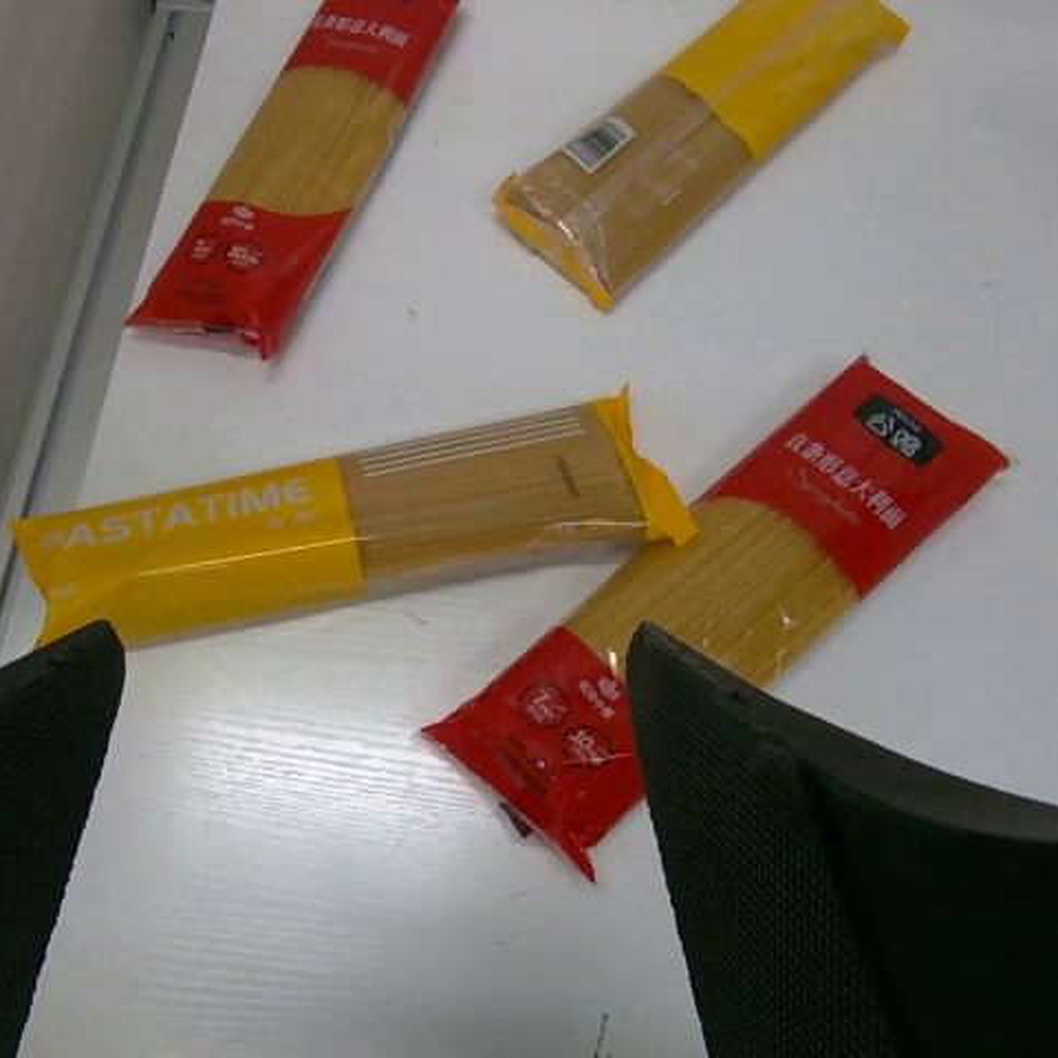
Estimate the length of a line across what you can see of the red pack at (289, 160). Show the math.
Actual size ≈ 7.5 cm
Edge pixels: (245, 133), (358, 202)
Size in the image = √((358 − 245)² + (202 − 133)²) = 132 px
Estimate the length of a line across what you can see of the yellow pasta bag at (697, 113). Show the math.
Actual size ≈ 7.6 cm
Edge pixels: (659, 71), (748, 169)
Size in the image = √((748 − 659)² + (169 − 71)²) = 132 px
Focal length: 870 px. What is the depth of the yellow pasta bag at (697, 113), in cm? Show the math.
Depth = focal length × actual size / size in the image = 870 × 7.6 / 132 = 50.1 cm
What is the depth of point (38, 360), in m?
0.49
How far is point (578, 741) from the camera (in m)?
0.35
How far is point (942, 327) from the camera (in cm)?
45.6
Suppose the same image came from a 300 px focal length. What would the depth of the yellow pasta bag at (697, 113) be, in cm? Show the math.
Depth = focal length × actual size / size in the image = 300 × 7.6 / 132 = 17.3 cm
